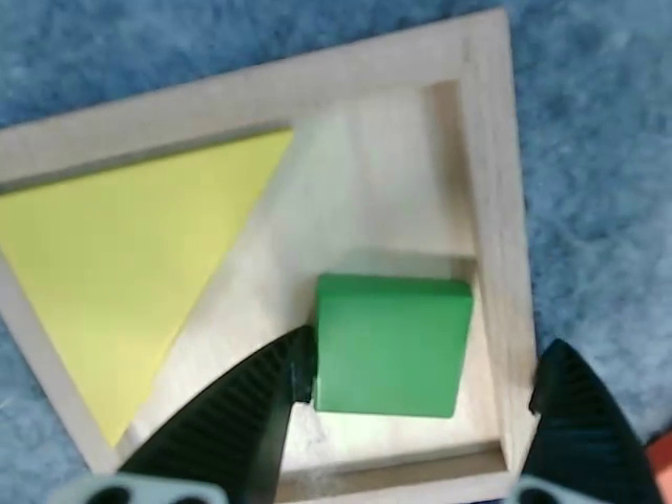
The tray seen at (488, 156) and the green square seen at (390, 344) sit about 4.8 cm from each other.
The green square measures 3.5 cm across.
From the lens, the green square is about 11.1 cm away.
